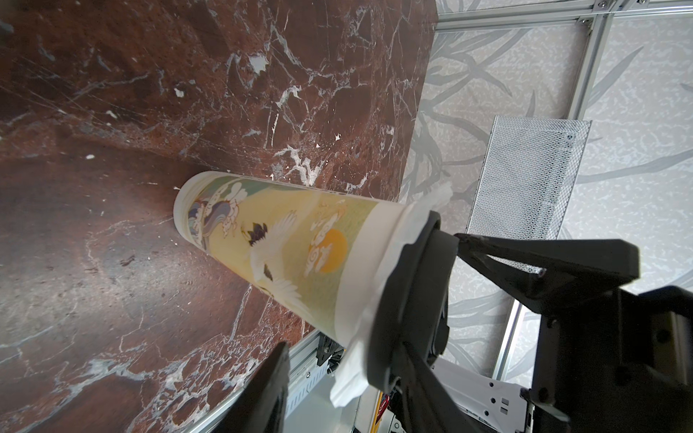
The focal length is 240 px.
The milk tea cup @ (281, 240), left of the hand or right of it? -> left
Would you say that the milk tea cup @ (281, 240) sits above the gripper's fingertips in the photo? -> yes
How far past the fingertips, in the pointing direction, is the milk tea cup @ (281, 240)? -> 44mm
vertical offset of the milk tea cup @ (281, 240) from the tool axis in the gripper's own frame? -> up 21mm
